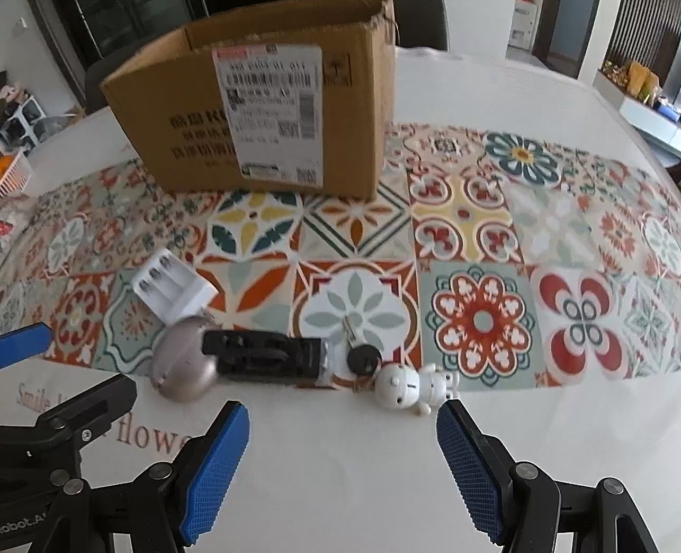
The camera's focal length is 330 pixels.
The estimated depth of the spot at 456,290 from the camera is 231 millimetres.
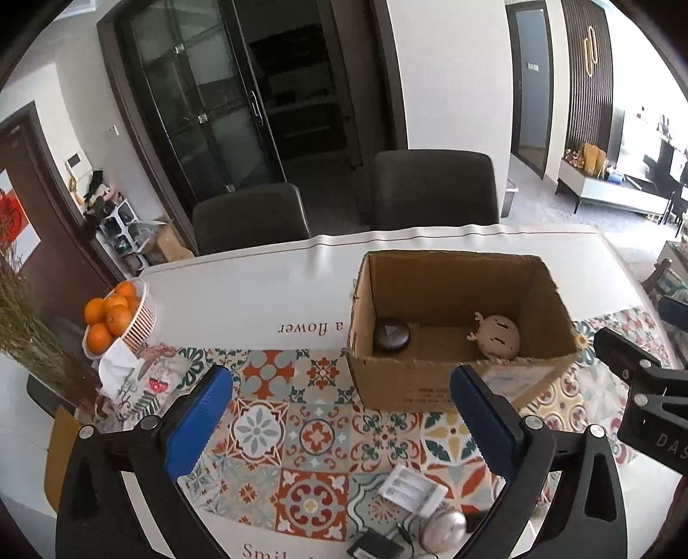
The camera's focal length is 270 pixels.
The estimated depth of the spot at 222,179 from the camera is 1490 millimetres.
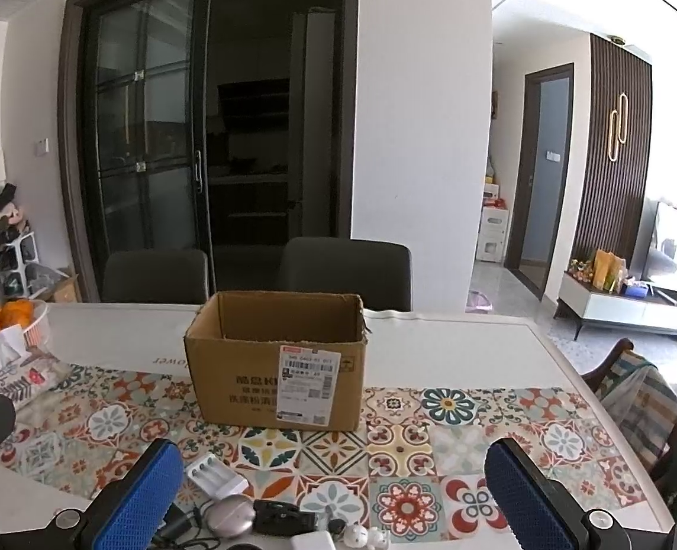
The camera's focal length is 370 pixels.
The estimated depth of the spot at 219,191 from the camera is 3093 millimetres.
